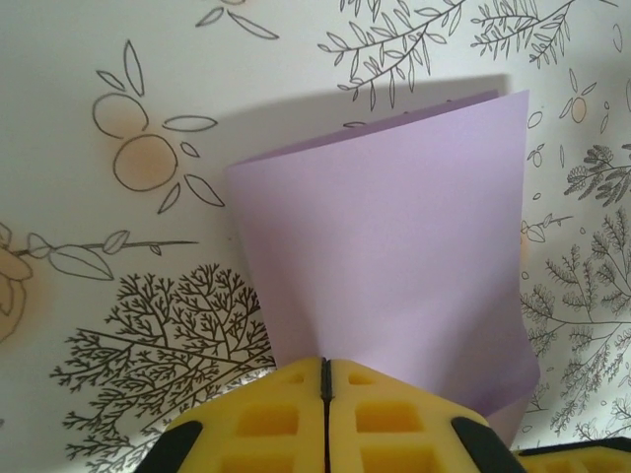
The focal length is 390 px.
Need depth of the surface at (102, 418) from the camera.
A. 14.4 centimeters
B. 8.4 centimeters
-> B.
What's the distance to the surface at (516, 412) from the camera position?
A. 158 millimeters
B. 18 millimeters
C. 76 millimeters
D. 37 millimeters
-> A.
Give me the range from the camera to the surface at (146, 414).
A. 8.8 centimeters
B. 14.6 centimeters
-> A.
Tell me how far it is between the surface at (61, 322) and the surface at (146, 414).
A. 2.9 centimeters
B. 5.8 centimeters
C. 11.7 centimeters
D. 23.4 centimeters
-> A.
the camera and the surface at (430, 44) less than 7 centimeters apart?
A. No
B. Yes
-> A.
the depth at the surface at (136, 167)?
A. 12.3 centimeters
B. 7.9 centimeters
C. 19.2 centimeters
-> B.
